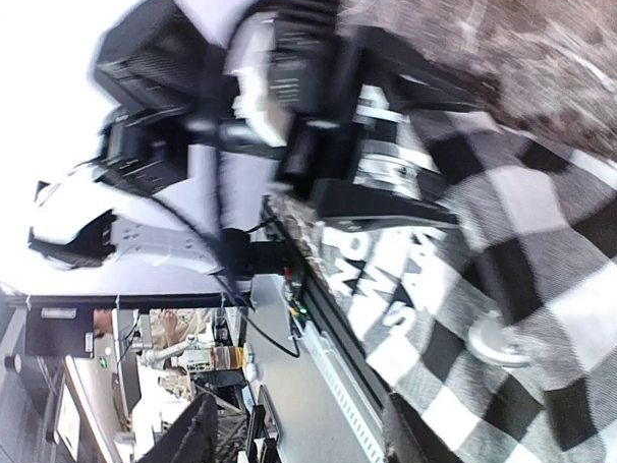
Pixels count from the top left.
The point at (303, 344) is how far from the camera? Reply in plain English. About 58.6 cm from the camera.
From where the camera sits, does the point at (423, 13) lie nearer than the point at (255, 255)? Yes
distance camera the point at (0, 208)
Reply in plain English. Somewhere near 58.3 cm.
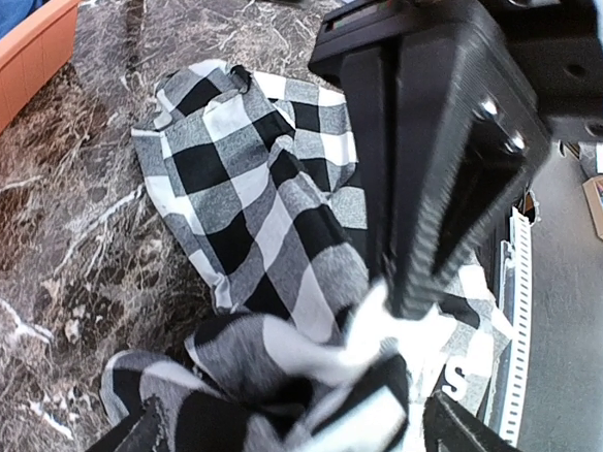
The point at (243, 272) is how far from the camera? Reply in plain English. About 25.4 cm from the camera.
From where the camera sits, does the point at (250, 63) lie nearer than the point at (144, 295)? No
distance camera the point at (176, 61)
Reply in plain English. Somewhere near 34.1 cm.
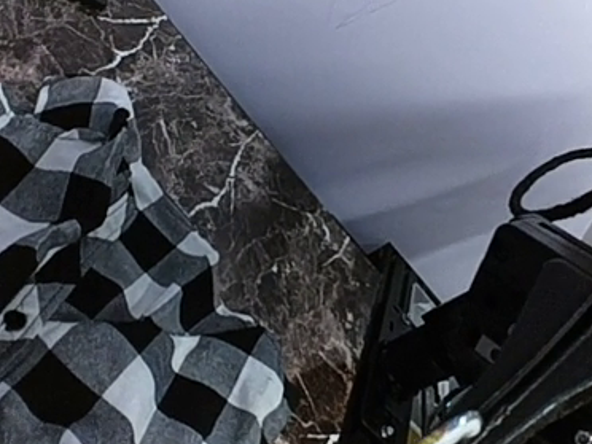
The point at (500, 379) is how far from the camera? Reply in plain English. About 12.7 cm from the camera.
From where the camera sits, does the point at (341, 140) lie nearer than the point at (455, 26)? No
distance camera the point at (255, 344)
Reply in plain English. Somewhere near 38.5 cm.
